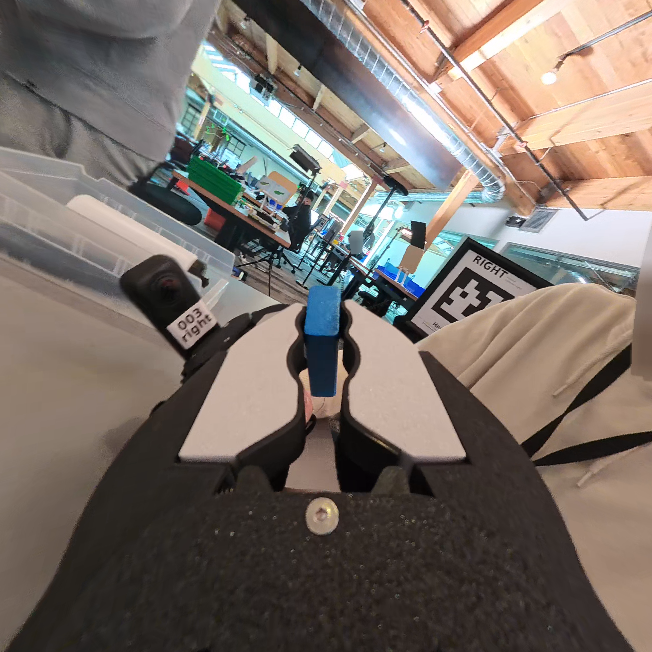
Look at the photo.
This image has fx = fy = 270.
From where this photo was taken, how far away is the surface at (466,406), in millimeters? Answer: Approximately 74 millimeters.
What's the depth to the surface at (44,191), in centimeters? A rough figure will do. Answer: Approximately 41 centimeters.
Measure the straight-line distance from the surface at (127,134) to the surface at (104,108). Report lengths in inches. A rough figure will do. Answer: Approximately 2 inches.
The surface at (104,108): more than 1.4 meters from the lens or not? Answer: No.
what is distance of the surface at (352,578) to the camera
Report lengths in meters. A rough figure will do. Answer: Approximately 0.04 meters.
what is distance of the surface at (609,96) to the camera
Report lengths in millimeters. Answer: Approximately 2618 millimeters.
